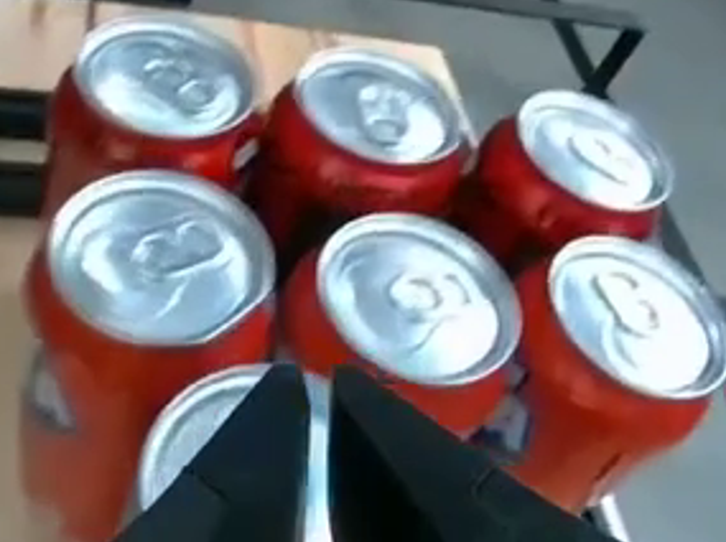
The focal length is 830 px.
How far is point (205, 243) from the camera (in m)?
0.21
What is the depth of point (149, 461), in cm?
16.0
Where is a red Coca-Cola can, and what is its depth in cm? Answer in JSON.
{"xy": [156, 90], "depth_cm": 24.3}
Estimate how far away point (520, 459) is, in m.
0.24
